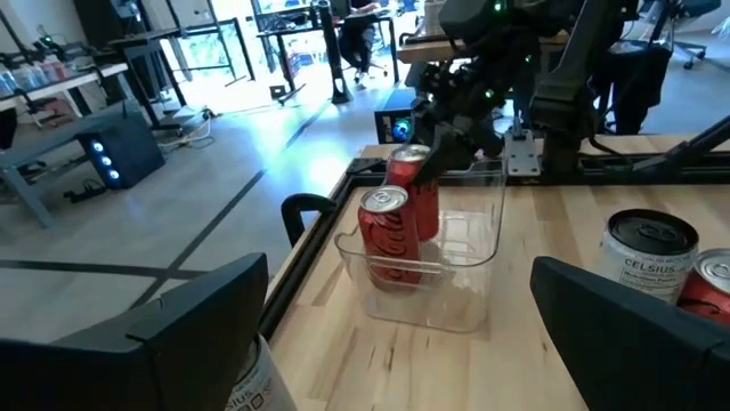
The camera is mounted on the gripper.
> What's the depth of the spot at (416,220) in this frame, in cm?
Roughly 47 centimeters.
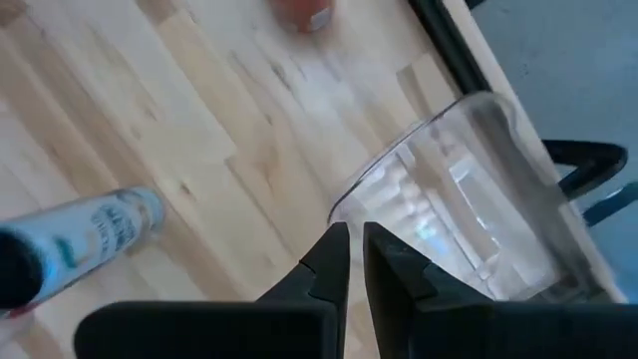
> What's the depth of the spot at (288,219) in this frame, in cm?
Roughly 35 centimeters.
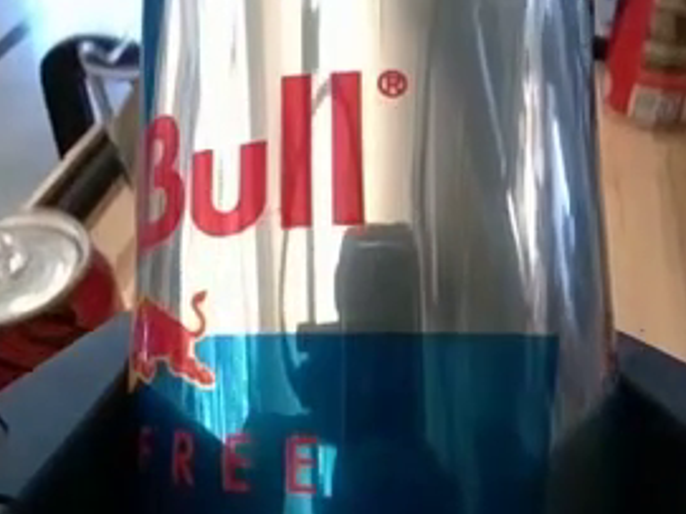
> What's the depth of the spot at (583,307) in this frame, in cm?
Roughly 8 centimeters.
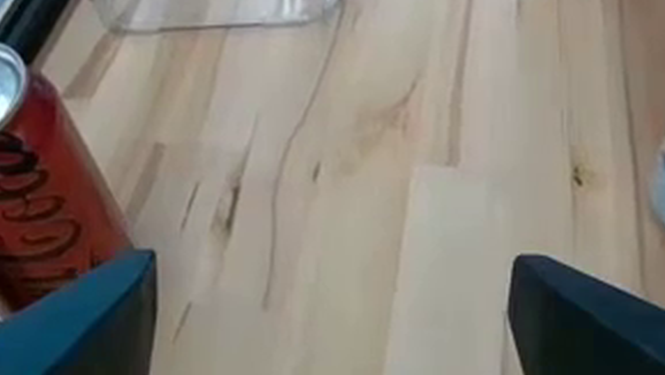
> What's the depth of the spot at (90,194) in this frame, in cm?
Roughly 27 centimeters.
